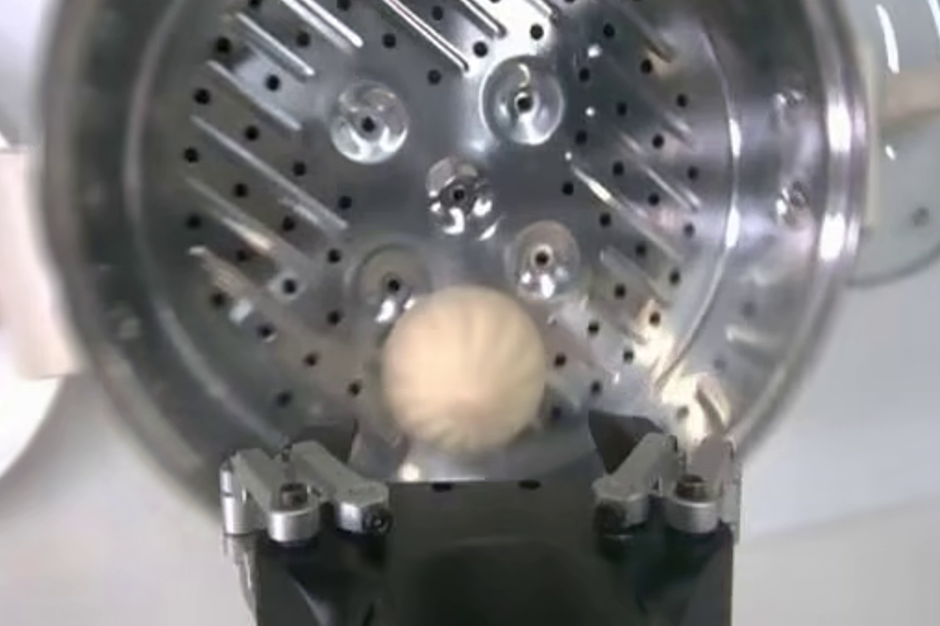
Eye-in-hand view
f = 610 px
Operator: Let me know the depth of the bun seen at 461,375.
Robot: 25.3 cm
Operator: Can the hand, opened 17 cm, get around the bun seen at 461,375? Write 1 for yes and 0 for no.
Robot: 1
